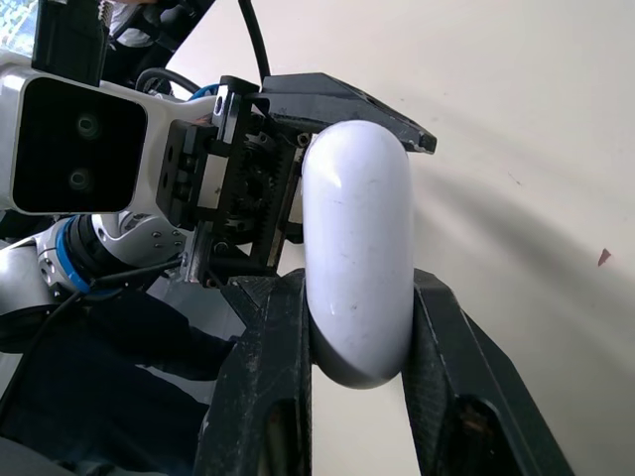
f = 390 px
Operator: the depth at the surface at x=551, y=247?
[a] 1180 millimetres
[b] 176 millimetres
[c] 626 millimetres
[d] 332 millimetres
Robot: [b] 176 millimetres
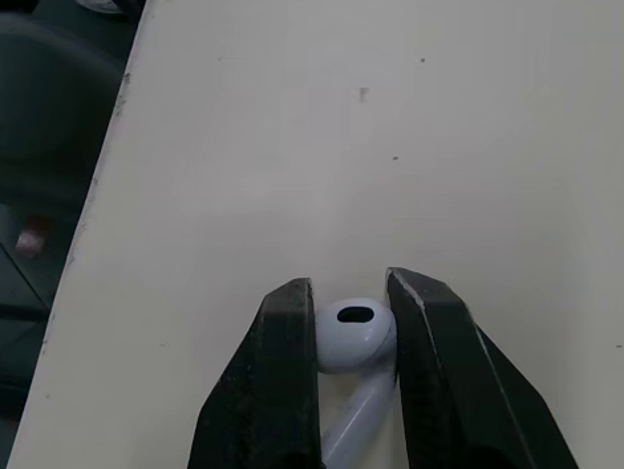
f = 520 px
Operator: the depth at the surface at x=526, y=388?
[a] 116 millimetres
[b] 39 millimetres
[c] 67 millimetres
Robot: [c] 67 millimetres
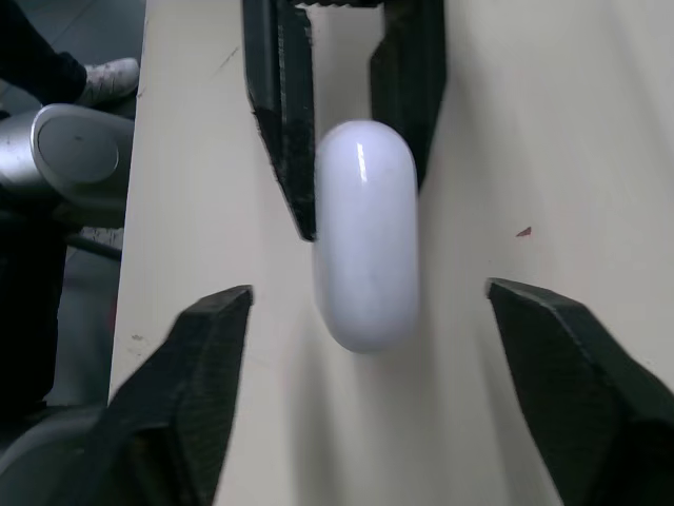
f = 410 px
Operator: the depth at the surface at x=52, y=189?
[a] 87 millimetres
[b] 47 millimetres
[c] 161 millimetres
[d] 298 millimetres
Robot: [d] 298 millimetres
